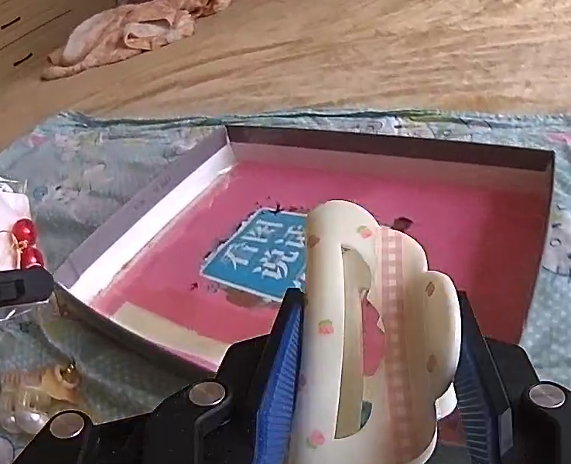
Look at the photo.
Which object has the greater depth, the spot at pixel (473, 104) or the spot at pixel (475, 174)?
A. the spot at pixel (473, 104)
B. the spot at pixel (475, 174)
A. the spot at pixel (473, 104)
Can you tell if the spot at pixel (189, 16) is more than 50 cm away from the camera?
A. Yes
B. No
A. Yes
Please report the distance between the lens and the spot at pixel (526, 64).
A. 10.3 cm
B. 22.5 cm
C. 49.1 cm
C. 49.1 cm
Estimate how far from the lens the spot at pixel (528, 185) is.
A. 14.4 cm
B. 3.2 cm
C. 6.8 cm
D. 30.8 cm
D. 30.8 cm
